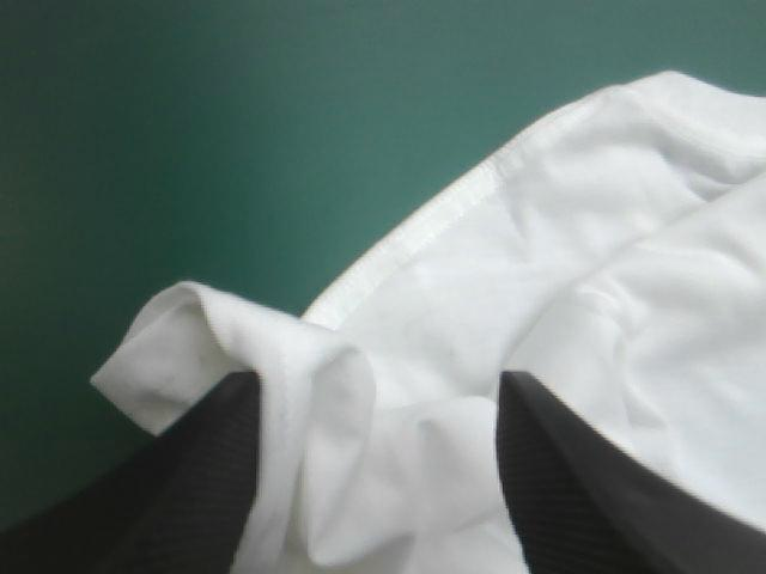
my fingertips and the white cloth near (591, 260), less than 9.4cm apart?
no
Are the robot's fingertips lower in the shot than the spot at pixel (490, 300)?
yes
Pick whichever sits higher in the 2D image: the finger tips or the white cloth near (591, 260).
the white cloth near (591, 260)
